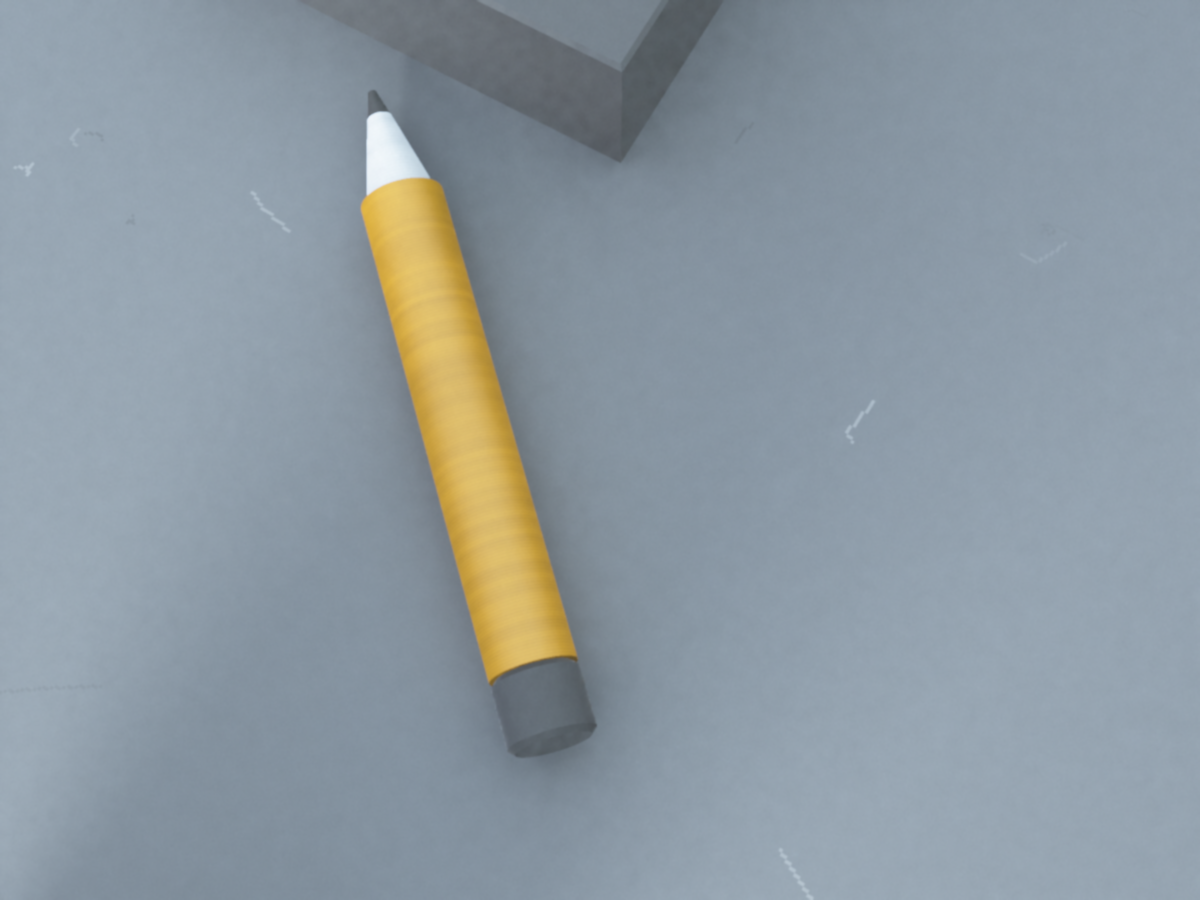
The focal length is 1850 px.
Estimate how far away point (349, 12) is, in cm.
32.5
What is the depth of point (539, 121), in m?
0.32
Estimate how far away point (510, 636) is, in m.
0.28
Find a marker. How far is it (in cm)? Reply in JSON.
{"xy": [472, 452], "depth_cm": 28.9}
